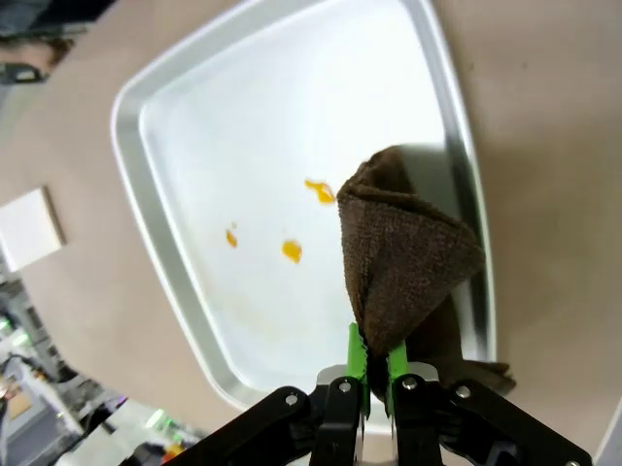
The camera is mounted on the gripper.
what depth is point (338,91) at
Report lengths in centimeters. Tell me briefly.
Looks like 21.7 centimeters.
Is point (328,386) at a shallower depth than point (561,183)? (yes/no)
Yes
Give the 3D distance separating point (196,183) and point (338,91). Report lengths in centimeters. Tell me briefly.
Close to 15.3 centimeters.
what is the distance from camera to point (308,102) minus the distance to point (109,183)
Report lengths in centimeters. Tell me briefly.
Roughly -13.6 centimeters.
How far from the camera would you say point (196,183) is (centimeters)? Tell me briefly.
It's 30.2 centimeters away.
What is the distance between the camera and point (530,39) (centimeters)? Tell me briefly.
Depth: 14.5 centimeters.
